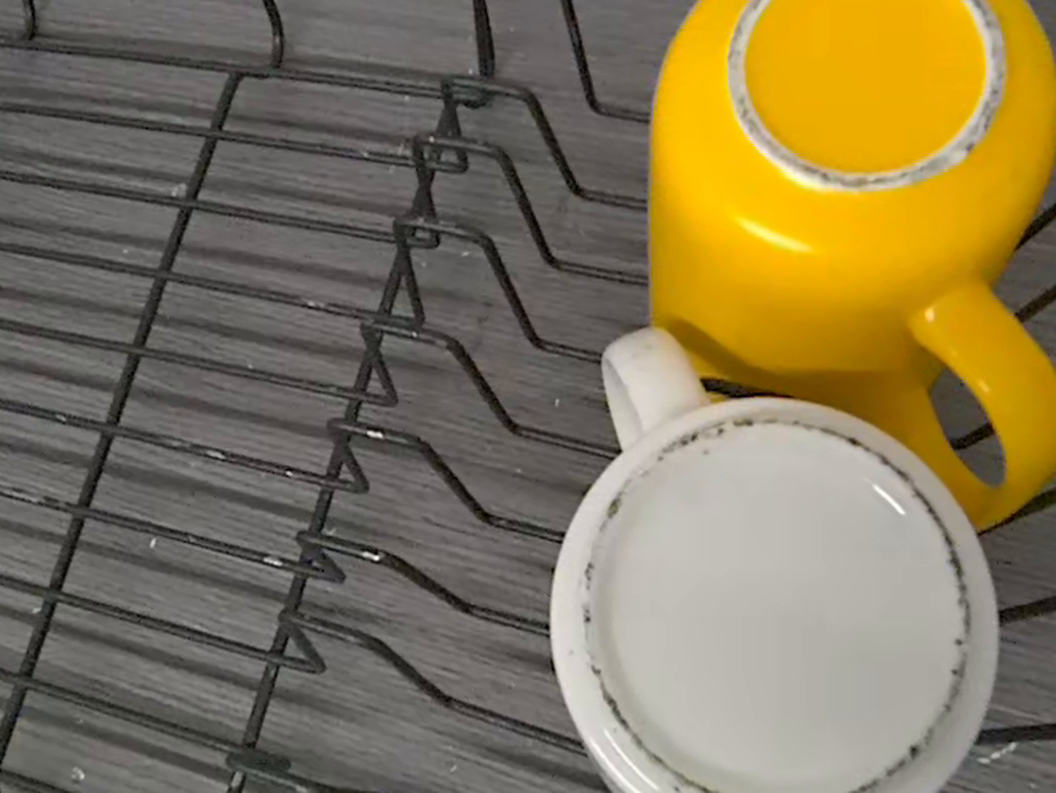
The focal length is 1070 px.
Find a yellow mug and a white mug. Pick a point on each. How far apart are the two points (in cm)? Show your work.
Yellow mug: pixel (852, 141), depth ≈ 20.3 cm
White mug: pixel (768, 587), depth ≈ 19.9 cm
Gap in the image plane ≈ 8.1 cm
Depth gap = 20.3 − 19.9 = 0.4 cm
Straight-line distance = √(gap in the image plane² + depth gap²) = √(8.1² + 0.4²) = 8.1 cm
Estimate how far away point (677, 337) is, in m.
0.255
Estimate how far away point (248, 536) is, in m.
0.341
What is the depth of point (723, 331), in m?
0.236
